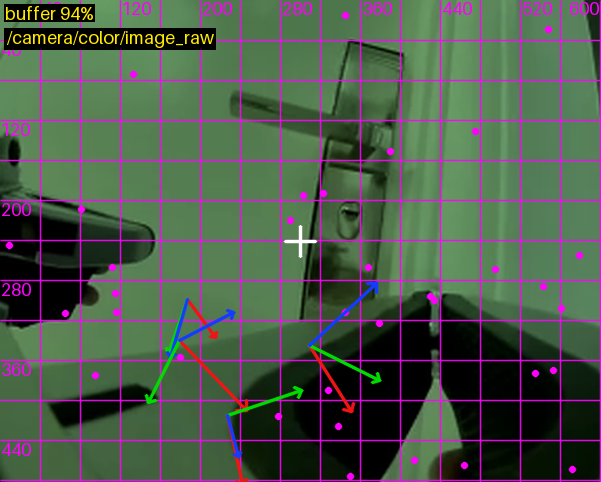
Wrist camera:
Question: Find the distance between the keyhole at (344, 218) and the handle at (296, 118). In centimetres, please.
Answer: 11.0cm

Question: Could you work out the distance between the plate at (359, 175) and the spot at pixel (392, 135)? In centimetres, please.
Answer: 5.8cm

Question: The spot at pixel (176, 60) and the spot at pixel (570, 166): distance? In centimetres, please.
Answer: 49.0cm

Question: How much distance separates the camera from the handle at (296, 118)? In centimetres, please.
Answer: 25.8cm

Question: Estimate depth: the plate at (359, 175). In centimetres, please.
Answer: 31.5cm

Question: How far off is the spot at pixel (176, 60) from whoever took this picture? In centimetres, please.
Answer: 32.5cm

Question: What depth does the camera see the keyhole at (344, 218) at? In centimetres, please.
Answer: 31.8cm

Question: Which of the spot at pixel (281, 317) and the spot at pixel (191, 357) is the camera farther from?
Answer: the spot at pixel (281, 317)

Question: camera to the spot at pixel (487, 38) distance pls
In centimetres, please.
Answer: 26.8cm

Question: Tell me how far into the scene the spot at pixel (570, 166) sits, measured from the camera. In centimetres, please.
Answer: 29.0cm

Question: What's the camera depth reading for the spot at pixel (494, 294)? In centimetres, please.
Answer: 27.5cm

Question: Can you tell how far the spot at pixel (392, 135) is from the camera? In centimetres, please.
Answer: 31.5cm

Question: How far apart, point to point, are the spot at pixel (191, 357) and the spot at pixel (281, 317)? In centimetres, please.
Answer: 24.9cm

